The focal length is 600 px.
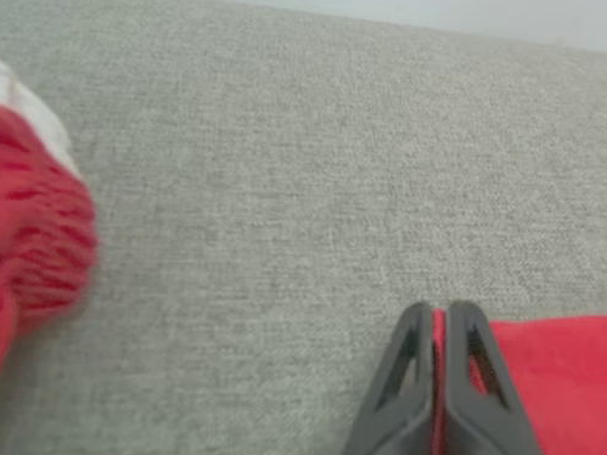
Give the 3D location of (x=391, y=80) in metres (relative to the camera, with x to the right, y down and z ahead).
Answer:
(0.027, -0.045, 0.184)

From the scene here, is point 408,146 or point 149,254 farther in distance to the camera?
point 408,146

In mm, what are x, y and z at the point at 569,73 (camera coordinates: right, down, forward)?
(98, -58, 209)

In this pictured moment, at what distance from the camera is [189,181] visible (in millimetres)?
133

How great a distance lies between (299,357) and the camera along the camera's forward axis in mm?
101

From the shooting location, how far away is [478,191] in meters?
0.140

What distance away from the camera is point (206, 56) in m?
0.183

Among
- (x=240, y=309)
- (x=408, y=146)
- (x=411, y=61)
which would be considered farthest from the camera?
(x=411, y=61)

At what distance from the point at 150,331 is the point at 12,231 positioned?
0.028 meters

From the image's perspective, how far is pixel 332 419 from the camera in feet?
0.302

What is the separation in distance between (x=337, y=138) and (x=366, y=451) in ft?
0.309

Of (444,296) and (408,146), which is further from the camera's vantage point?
(408,146)

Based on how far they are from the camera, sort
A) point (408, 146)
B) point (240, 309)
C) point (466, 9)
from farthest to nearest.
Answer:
point (466, 9) → point (408, 146) → point (240, 309)

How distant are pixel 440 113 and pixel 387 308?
8.0 cm

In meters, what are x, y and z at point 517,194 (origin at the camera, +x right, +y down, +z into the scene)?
(0.052, -0.009, 0.140)

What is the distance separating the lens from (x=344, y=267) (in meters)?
0.117

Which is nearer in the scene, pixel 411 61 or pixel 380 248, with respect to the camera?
pixel 380 248

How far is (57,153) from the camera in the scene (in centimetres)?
10.0

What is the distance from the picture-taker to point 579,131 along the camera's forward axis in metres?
0.169

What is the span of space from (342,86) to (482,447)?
0.417 feet

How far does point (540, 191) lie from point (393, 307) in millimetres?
58

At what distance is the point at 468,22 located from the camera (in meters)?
0.397
